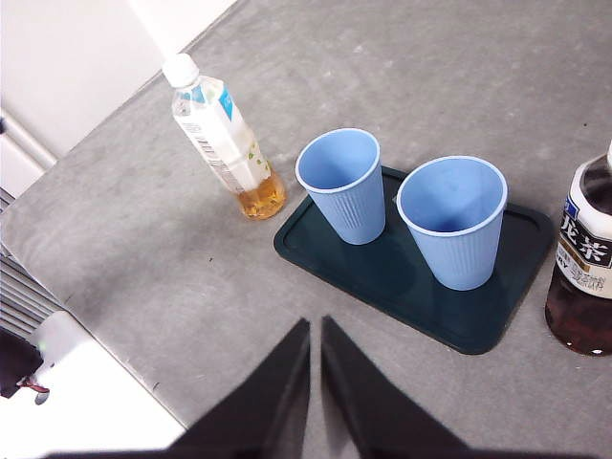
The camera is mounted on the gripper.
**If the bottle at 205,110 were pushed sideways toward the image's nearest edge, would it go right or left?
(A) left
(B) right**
A

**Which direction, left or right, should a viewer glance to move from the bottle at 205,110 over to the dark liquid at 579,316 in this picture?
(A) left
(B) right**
B

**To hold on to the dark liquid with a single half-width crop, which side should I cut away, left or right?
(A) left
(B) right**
A

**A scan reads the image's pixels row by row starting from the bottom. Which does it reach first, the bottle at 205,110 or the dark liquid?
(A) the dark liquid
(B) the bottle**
A

